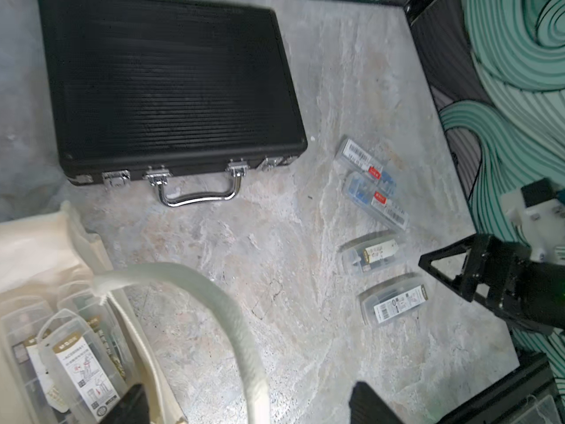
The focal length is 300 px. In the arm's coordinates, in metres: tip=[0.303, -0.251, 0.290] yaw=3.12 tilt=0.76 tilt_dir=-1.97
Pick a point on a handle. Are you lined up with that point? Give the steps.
Handle: at (251, 357)
Going straight down, the gripper lands at: (171, 323)
Offset right in the picture ≈ 0.012 m
Offset up in the picture ≈ 0.003 m
Picture right, in the arm's axes = (cos(yaw), sin(yaw)) = (cos(3.12), sin(3.12)) = (-1.000, 0.022)
Picture up, in the arm's axes = (-sin(yaw), cos(yaw)) = (-0.022, -1.000)
Move = offset right * picture right + offset up * picture up = 0.012 * (-1.000, 0.022) + 0.003 * (-0.022, -1.000) = (-0.012, -0.003) m
New position = tip + move = (0.303, -0.251) + (-0.012, -0.003) = (0.291, -0.254) m
Distance to move = sqrt((-0.012)^2 + (-0.003)^2) = 0.012 m
Lined up (within 0.02 m)? 0.012 < 0.02, so yes
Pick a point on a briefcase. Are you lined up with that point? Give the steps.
Briefcase: at (171, 81)
Going straight down, the gripper lands at: (171, 323)
Offset right in the picture ≈ -0.019 m
Offset up in the picture ≈ 0.266 m
Picture right, in the arm's axes = (cos(yaw), sin(yaw)) = (cos(3.12), sin(3.12)) = (-1.000, 0.022)
Picture up, in the arm's axes = (-sin(yaw), cos(yaw)) = (-0.022, -1.000)
Move = offset right * picture right + offset up * picture up = -0.019 * (-1.000, 0.022) + 0.266 * (-0.022, -1.000) = (0.013, -0.266) m
New position = tip + move = (0.303, -0.251) + (0.013, -0.266) = (0.316, -0.517) m
Distance to move = sqrt(0.013^2 + (-0.266)^2) = 0.266 m
Lined up (within 0.02 m)? 0.266 >= 0.02, so no
